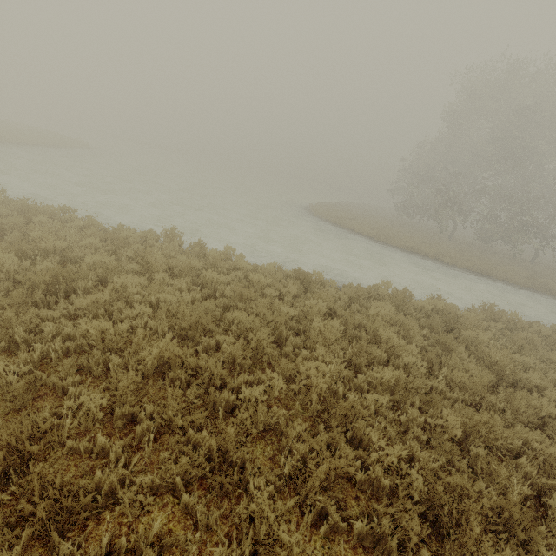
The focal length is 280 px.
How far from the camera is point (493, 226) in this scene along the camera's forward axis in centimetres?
2711

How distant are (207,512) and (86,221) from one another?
9434mm

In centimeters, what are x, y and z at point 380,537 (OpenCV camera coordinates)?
(115, 290, 311)

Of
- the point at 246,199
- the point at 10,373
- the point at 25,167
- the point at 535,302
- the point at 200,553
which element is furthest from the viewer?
the point at 246,199

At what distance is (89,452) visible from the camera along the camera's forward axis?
3.38 meters

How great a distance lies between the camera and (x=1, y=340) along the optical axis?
4371 millimetres

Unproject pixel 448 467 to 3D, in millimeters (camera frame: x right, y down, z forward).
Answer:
(2569, 2857, 4184)

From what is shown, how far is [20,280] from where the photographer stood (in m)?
5.45

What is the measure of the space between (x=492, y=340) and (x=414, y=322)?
7.67 feet

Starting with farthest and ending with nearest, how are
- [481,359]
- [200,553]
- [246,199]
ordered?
[246,199], [481,359], [200,553]

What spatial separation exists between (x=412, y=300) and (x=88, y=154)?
34.0 m

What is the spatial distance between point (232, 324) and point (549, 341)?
34.8ft

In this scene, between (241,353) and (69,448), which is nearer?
(69,448)

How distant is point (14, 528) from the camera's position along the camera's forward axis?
2.62m

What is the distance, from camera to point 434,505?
3.47m

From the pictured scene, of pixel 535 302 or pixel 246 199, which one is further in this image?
pixel 246 199

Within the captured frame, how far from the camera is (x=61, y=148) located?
27.5m

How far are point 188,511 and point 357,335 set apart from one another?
5.07m

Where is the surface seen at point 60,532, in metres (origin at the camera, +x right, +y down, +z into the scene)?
(-2.04, 2.38, 2.61)

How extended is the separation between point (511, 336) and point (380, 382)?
6.77 meters

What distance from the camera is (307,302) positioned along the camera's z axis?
744 centimetres

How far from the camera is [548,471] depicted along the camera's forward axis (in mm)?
4457

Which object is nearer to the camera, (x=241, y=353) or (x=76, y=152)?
(x=241, y=353)
